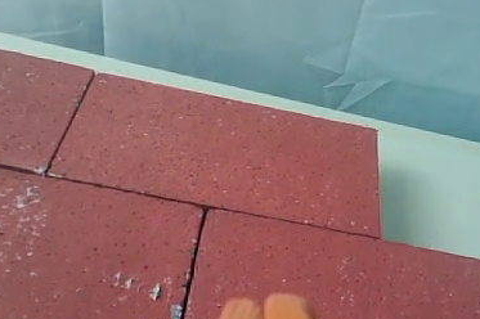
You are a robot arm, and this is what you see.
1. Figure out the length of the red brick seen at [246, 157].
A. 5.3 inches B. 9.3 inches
B. 9.3 inches
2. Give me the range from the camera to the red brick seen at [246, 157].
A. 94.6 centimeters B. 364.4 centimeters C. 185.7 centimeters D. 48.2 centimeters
D. 48.2 centimeters
